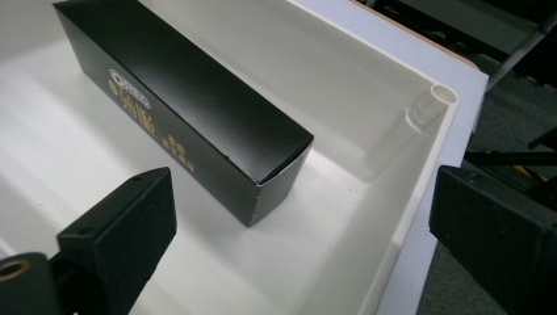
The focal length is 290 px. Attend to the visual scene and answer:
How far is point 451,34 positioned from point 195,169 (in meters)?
2.228

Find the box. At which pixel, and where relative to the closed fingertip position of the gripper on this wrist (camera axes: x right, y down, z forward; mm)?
(191, 99), offset (-57, -39, 48)

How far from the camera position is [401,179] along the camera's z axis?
156 mm

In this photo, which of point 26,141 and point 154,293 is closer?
point 154,293

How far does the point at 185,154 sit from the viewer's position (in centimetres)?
17.7

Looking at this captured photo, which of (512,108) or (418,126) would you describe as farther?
(512,108)

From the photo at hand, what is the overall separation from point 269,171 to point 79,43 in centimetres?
16.5

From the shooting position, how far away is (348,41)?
19.4cm

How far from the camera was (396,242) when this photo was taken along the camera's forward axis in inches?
4.22

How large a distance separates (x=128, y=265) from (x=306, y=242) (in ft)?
0.443

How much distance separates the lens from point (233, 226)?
0.598 ft

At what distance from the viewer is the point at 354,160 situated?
9.26 inches

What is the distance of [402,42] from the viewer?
381mm

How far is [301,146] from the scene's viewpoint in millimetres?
156

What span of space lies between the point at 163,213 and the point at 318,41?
6.74 inches

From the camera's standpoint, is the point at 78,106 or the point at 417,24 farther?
the point at 417,24

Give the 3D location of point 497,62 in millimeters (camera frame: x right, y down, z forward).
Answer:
(1405, -610, 1816)

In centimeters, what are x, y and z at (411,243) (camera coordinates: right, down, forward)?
(9.6, 6.2, 20.4)
